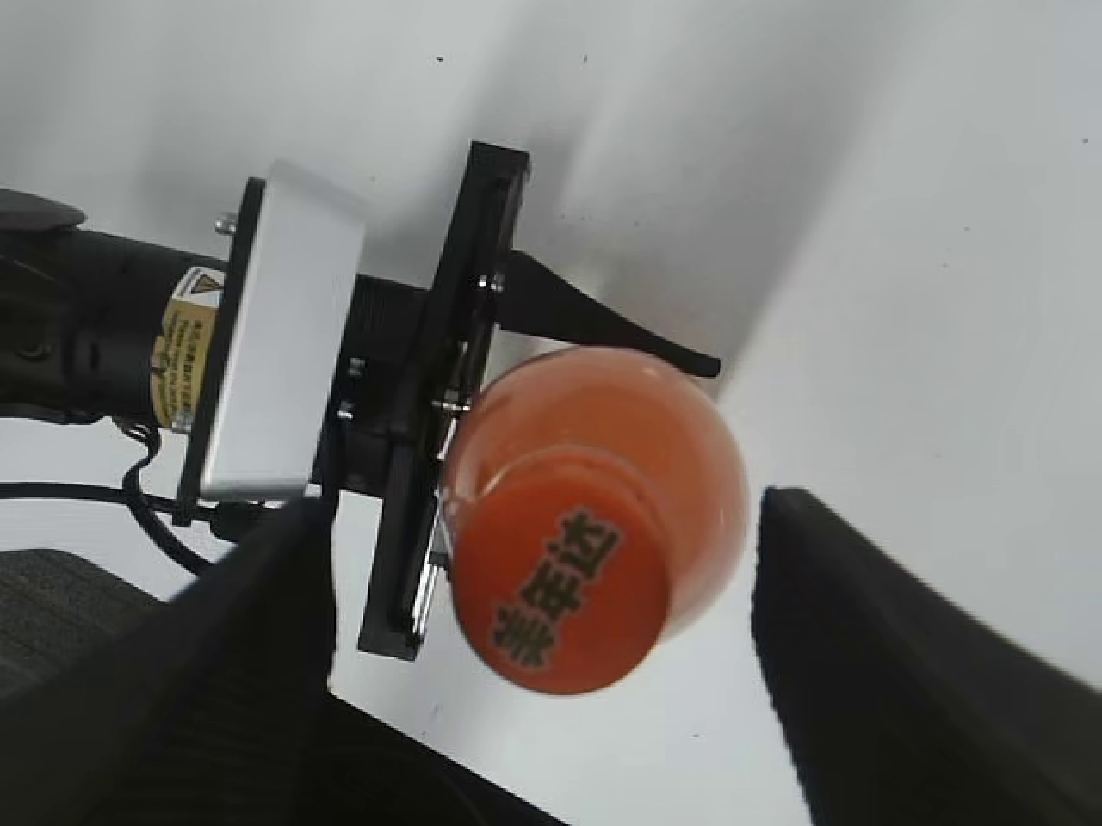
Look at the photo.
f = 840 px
Operator: How far back from the lens is the orange cap, in cm? Return JSON.
Robot: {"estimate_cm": 10.8}
Operator: How much is the width of the orange cap, in cm? Return JSON.
Robot: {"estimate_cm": 2.8}
